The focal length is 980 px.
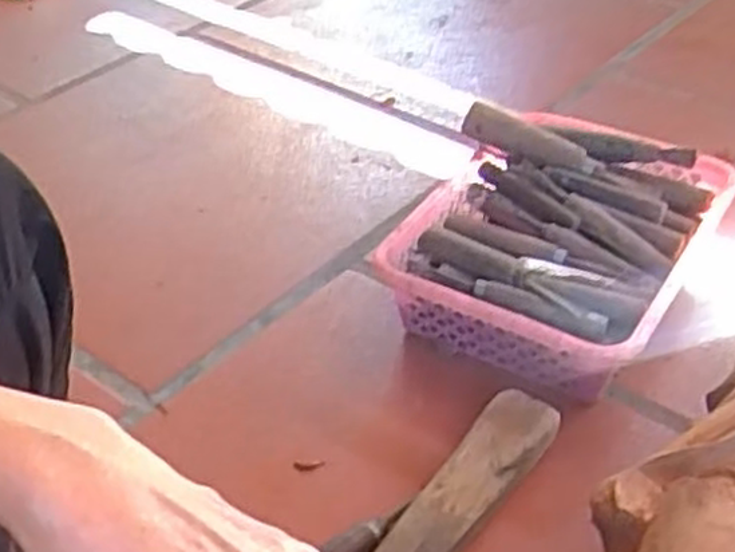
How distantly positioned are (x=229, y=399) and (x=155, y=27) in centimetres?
76.3

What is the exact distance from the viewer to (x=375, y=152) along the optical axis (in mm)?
1135

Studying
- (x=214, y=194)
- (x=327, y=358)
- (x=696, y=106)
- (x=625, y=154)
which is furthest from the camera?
(x=696, y=106)

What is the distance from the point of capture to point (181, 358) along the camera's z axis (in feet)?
2.873

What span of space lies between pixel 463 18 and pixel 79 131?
1.841 feet

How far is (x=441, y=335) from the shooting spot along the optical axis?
0.849 m

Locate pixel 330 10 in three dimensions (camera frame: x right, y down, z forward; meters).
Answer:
(-0.055, -0.387, 1.430)

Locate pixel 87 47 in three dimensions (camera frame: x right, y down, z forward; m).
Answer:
(-0.387, -0.316, 1.353)

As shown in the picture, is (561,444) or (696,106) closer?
(561,444)

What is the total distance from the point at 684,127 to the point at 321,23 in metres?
0.529

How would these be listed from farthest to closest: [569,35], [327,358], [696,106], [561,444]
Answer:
1. [569,35]
2. [696,106]
3. [327,358]
4. [561,444]

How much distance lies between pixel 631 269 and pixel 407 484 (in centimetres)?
27.0

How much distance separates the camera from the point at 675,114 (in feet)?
3.932

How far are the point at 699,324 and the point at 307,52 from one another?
0.657 m

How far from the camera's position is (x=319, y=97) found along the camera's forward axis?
122.8 cm

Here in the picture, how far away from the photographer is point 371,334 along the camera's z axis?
89.0cm

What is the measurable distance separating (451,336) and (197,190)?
0.387m

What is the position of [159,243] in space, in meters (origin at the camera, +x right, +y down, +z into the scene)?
(-0.217, -0.034, 1.022)

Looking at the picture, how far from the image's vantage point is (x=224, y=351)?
34.26 inches

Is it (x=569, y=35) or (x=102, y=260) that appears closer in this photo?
(x=102, y=260)

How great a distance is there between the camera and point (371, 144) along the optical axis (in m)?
1.155

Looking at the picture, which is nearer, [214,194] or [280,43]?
[214,194]

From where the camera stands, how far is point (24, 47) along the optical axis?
1.356 m
